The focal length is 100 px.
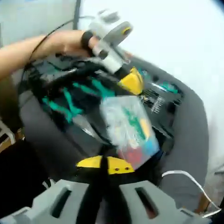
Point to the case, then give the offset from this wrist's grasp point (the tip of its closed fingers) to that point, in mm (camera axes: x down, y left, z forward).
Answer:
(129,128), offset (-30, -23, 16)

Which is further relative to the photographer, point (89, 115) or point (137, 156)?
point (89, 115)

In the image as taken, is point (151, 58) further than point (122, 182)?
Yes

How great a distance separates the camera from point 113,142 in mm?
137

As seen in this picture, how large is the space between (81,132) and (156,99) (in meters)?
0.20

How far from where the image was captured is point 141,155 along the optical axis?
0.13 metres

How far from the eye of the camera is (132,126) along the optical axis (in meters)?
0.15

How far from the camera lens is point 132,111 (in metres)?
0.16

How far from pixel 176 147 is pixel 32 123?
275mm

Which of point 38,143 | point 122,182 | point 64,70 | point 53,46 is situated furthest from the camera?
point 64,70

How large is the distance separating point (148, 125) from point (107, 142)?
0.271 ft

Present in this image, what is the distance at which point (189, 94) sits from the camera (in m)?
0.36

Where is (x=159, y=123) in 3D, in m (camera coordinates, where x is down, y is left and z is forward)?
(0.022, -0.096, 0.183)

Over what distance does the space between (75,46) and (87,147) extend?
21.3 cm

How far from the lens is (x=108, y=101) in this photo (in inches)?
5.91

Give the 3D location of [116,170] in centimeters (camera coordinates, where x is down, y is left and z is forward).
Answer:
(5.1, -0.4, 7.5)

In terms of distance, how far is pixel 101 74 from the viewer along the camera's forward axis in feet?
0.88

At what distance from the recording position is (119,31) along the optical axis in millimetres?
140
